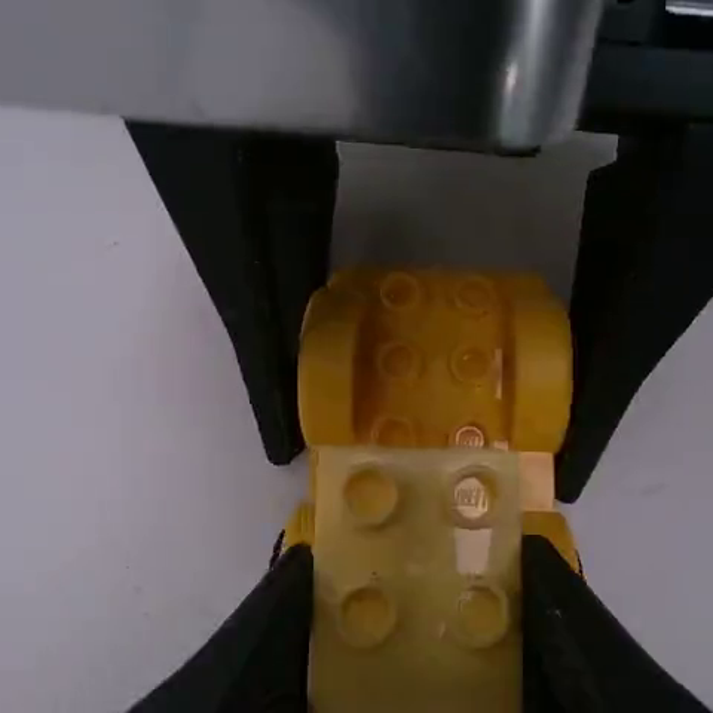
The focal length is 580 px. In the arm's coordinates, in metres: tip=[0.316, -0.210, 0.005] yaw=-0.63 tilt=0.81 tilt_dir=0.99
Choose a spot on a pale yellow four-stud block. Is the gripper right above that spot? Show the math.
Pale yellow four-stud block: pixel (416, 542)
Going straight down, the gripper lands at: (419, 572)
Error right in the picture ≈ 0.000 m
Error up in the picture ≈ 0.004 m
Picture right, in the arm's axes = (cos(yaw), sin(yaw)) = (cos(-0.63), sin(-0.63)) = (0.808, -0.589)
Picture up, in the arm's axes = (-sin(yaw), cos(yaw)) = (0.589, 0.808)
Move = error right * picture right + error up * picture up = 0.000 * (0.808, -0.589) + 0.004 * (0.589, 0.808) = (0.002, 0.003) m
Goal = tip + move = (0.316, -0.210) + (0.002, 0.003) = (0.318, -0.207) m
Distance to move = sqrt(0.002^2 + 0.003^2) = 0.004 m
Lined up (within 0.02 m)? 0.004 < 0.02, so yes
